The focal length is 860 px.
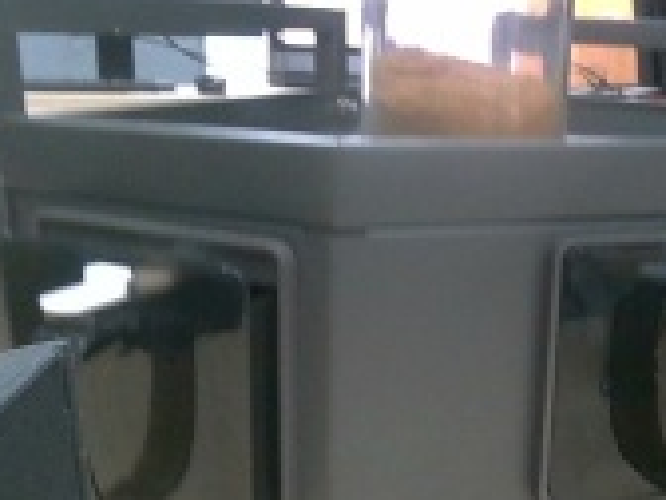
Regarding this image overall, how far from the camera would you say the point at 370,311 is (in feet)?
0.65

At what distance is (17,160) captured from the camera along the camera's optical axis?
0.770 feet

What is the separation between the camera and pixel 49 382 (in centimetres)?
9.3

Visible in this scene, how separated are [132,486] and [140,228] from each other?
0.215 ft

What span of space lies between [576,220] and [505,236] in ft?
0.07

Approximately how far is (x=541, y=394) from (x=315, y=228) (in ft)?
0.24

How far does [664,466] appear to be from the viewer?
226 mm

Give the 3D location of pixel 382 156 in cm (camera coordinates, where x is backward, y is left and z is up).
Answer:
(-19.3, -1.1, 2.0)

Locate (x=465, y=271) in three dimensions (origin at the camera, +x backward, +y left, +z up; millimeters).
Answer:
(-204, -32, -5)

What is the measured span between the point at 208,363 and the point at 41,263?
47 millimetres

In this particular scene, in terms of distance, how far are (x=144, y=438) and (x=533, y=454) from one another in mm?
99

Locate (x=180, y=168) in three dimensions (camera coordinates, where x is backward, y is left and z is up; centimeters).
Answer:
(-21.1, 3.6, 1.9)

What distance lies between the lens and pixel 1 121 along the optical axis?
0.23 meters

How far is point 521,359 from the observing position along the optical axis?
21.3cm

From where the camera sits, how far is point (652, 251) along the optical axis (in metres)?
0.22

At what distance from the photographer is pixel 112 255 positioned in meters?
0.21

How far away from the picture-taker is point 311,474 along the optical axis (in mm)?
206
